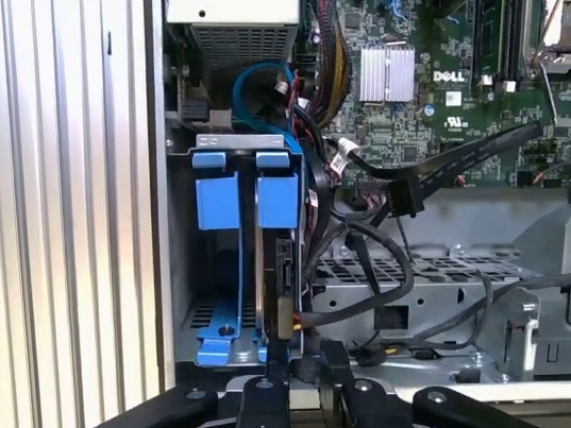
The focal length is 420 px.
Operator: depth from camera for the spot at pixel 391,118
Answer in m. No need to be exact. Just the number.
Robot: 0.35
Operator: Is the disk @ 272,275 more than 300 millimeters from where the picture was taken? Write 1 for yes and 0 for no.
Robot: 0
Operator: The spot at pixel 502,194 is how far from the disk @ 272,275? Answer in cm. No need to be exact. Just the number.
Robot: 26
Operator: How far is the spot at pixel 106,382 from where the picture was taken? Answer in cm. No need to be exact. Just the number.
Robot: 37
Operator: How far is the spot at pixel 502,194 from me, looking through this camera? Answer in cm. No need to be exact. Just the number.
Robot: 38
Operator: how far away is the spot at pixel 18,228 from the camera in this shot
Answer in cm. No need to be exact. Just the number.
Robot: 35
